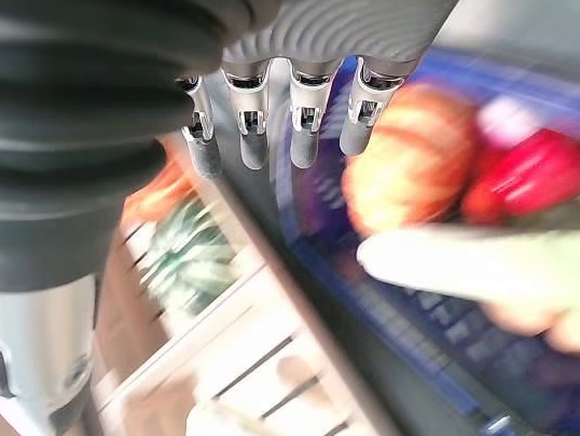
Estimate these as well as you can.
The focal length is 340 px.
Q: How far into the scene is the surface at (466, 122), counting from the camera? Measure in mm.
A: Approx. 434 mm
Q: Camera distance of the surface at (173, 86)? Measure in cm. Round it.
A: Approx. 6 cm
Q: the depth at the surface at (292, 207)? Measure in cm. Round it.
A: Approx. 55 cm
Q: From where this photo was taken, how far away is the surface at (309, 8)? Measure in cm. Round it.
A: Approx. 7 cm
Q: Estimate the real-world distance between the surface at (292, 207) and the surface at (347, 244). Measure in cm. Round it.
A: Approx. 11 cm
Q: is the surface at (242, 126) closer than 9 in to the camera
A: Yes
